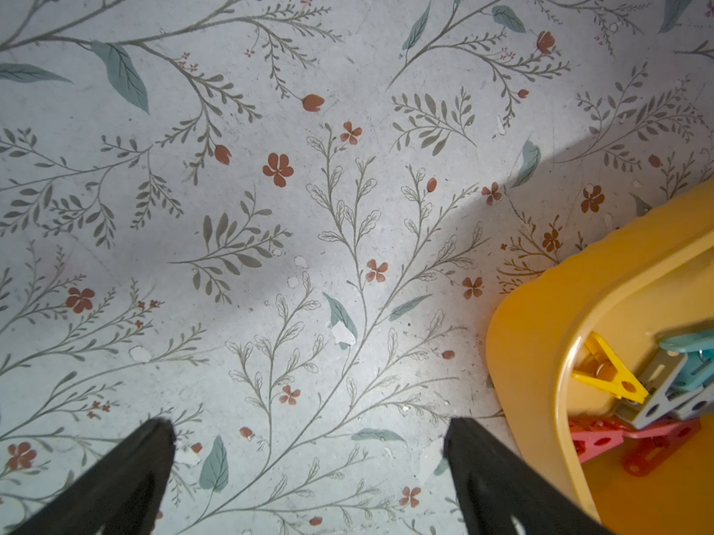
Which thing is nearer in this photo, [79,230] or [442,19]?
[79,230]

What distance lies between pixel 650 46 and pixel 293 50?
21.1cm

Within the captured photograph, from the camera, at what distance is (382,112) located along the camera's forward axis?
0.562 feet

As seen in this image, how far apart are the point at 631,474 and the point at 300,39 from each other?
0.32 meters

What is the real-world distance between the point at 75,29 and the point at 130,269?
0.12 metres

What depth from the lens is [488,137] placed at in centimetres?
18.5

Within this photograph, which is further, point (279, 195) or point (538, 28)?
point (538, 28)

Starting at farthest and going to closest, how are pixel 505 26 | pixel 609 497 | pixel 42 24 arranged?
pixel 609 497, pixel 505 26, pixel 42 24

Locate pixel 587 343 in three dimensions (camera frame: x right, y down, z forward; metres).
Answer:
(0.139, 0.043, 0.202)

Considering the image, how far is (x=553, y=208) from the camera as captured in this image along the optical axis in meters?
0.20

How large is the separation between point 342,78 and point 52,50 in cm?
14.6

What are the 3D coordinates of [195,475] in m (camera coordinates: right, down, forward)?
(-0.095, 0.114, 0.168)

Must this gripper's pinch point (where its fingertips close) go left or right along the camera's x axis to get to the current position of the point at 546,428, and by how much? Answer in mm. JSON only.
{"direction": "right", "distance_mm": 91}

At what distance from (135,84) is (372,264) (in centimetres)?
15.4

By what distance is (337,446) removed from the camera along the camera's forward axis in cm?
18.5

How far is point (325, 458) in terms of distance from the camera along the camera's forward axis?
184 millimetres

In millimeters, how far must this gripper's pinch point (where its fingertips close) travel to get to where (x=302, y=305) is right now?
85

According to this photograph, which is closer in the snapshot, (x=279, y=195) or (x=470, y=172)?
(x=279, y=195)

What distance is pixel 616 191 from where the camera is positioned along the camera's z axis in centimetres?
20.4

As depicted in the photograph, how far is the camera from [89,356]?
0.15 m

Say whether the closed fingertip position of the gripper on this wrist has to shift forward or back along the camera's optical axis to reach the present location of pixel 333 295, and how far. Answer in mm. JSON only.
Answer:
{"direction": "forward", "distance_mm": 81}

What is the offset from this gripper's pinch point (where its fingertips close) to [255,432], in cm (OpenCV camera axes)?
(-5.0, 4.2, 7.8)

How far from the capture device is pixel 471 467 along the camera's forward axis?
0.09m

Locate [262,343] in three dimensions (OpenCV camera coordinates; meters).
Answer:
(-0.056, 0.041, 0.169)

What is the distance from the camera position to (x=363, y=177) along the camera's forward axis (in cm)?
17.3

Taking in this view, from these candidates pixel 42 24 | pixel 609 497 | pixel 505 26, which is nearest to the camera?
pixel 42 24

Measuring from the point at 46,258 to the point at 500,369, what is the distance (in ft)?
0.82
